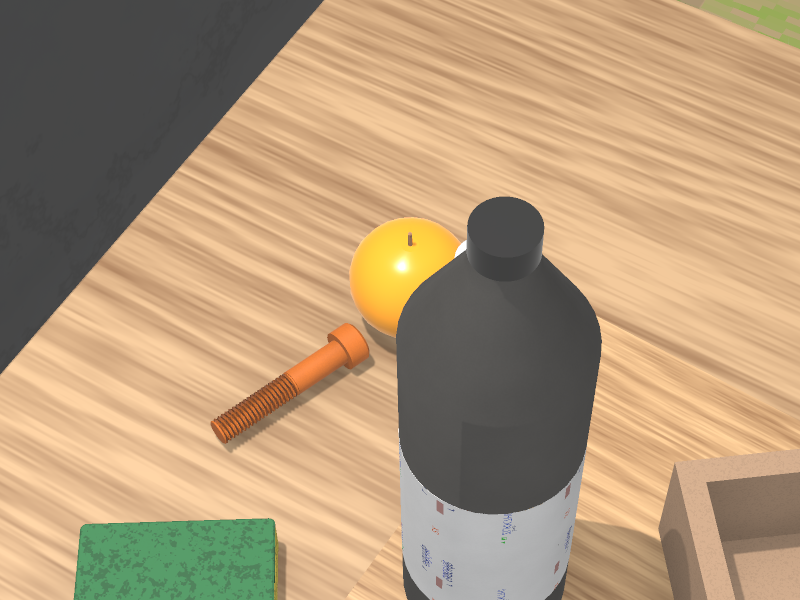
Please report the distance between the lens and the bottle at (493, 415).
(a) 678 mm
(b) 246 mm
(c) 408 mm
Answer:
a
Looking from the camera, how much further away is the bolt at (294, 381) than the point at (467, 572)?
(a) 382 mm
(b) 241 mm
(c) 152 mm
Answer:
c
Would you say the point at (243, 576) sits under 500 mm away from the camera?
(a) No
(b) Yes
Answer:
a
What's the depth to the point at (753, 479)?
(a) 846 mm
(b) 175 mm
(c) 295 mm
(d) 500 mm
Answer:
a
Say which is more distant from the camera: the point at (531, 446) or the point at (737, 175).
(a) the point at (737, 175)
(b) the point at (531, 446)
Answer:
a
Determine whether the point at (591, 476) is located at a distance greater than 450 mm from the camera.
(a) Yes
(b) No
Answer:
a
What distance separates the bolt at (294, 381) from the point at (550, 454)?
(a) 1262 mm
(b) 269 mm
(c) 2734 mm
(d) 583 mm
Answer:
b
